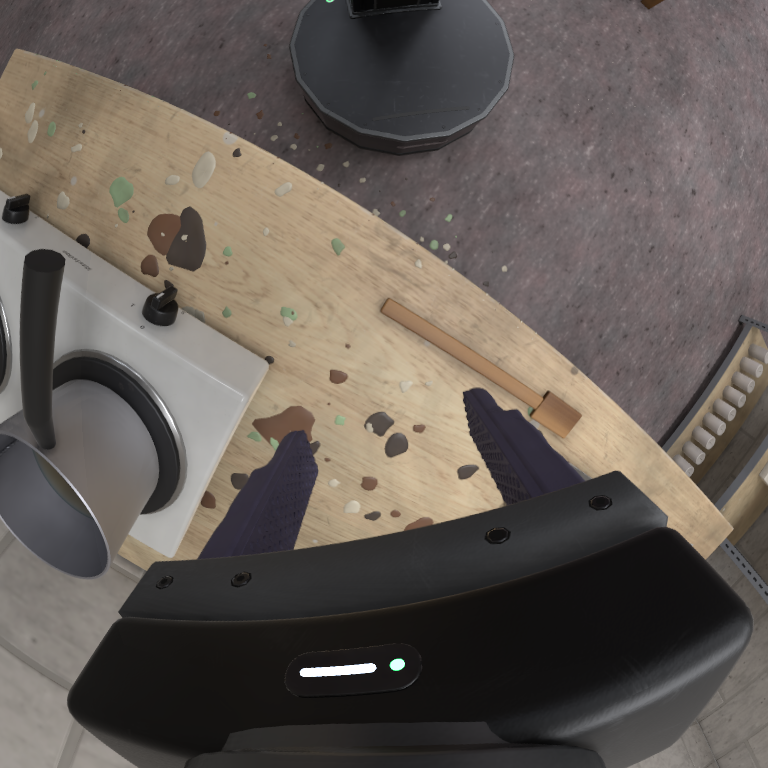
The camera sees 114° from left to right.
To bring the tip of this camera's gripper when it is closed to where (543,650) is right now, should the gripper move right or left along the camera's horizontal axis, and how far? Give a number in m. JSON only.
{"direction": "right", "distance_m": 0.018}

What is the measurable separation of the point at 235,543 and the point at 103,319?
0.28m

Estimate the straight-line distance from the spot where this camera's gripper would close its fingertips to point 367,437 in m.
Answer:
0.23

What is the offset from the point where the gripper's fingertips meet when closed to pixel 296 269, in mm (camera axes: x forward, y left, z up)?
(154, 83, 129)

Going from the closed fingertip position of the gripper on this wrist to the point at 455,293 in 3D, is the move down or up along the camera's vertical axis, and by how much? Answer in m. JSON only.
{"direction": "up", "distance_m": 0.109}

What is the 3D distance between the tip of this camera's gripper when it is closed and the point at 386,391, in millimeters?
205

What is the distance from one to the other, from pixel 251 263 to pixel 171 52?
1297 millimetres

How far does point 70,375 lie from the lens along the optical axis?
0.28m

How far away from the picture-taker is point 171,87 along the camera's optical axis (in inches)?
35.06

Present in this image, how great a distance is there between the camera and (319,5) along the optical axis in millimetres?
650

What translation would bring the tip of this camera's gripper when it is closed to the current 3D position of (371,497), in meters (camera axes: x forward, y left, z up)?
(0.256, 0.017, -0.110)

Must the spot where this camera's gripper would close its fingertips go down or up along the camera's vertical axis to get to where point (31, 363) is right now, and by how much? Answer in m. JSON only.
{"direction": "up", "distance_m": 0.034}

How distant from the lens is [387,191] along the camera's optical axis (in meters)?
1.09

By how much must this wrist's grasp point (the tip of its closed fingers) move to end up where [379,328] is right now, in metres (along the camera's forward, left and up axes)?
(0.180, 0.006, 0.076)

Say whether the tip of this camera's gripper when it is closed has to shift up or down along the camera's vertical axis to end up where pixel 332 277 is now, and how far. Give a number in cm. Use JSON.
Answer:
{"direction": "up", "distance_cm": 12.2}

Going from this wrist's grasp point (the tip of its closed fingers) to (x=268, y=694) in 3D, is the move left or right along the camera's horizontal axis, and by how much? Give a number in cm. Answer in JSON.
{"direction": "left", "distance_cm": 1.8}

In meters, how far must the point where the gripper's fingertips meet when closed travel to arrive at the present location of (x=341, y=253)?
0.21

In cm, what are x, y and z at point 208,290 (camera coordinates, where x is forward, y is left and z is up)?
(34.1, 17.0, 9.1)

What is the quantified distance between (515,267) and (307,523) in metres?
1.07

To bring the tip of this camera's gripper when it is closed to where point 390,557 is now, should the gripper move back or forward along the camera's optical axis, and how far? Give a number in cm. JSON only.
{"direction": "back", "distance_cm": 11.9}
